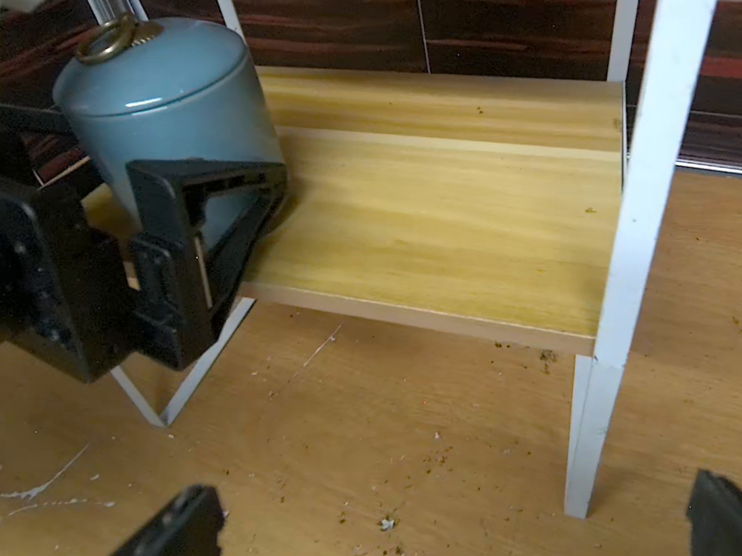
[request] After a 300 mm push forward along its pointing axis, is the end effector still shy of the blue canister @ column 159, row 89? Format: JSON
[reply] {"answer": false}
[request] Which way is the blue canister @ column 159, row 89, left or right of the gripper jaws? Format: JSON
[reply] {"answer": "left"}
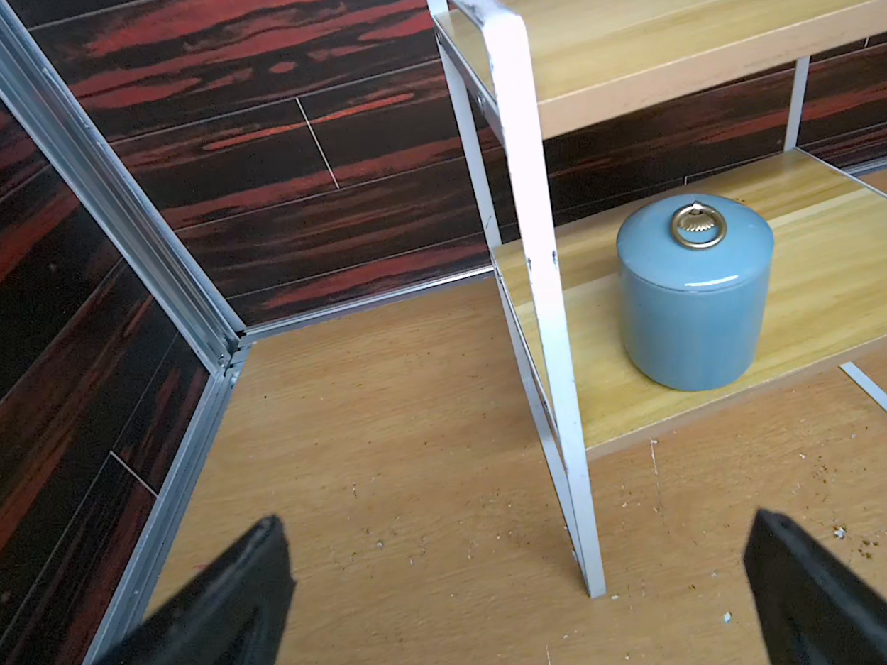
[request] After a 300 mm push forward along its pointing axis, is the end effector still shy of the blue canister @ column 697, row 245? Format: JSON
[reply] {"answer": false}
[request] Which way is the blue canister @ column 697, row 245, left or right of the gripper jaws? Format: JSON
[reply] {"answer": "right"}
